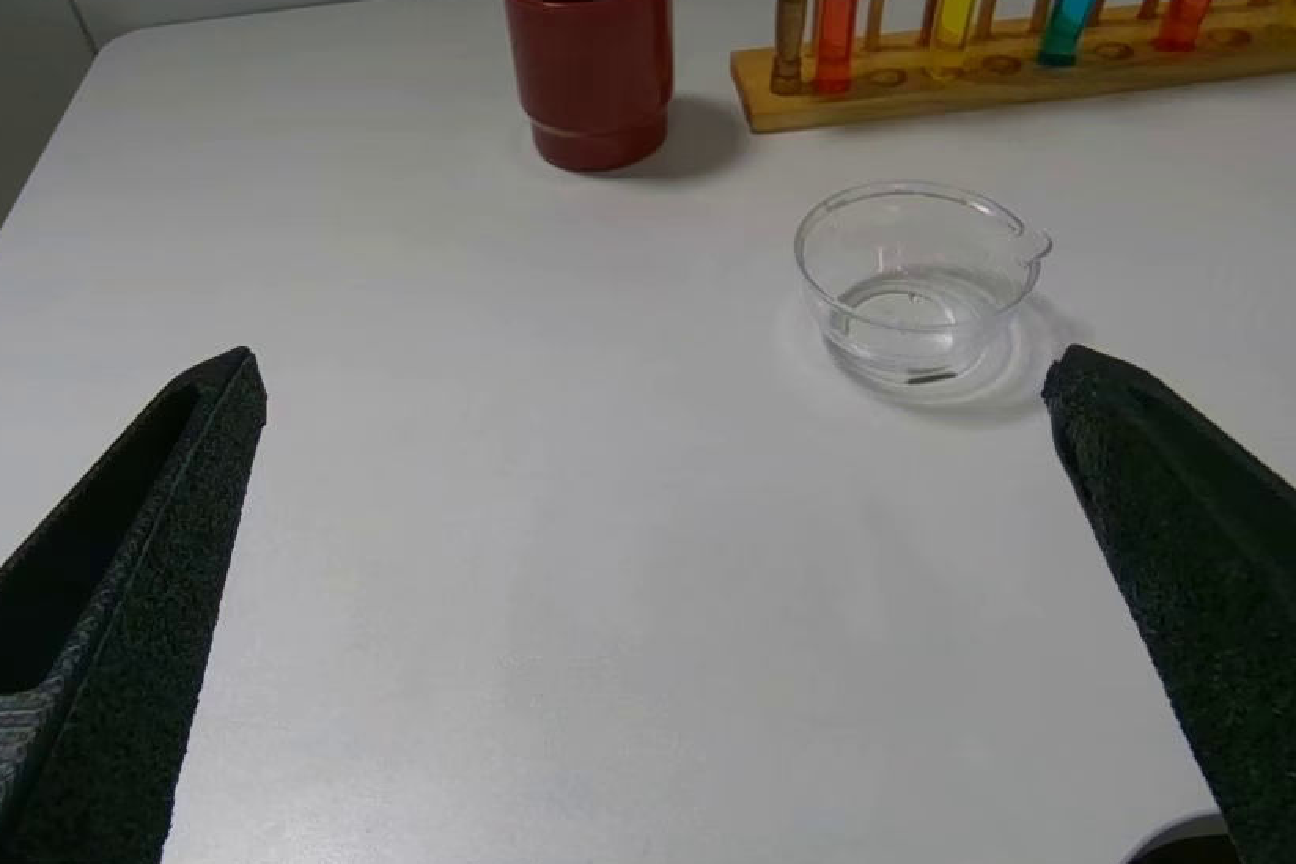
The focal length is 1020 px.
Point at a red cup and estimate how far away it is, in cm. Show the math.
Pixel: (574, 104)
Endpoints: (513, 51), (670, 51)
Size in the image = 670 - 513 = 157 px
True size ≈ 7.2 cm
Depth = focal length × true size / size in the image = 1020 × 7.2 / 157 = 46.8 cm
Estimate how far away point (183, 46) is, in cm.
64.2
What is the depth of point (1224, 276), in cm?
40.5
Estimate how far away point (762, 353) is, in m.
0.40
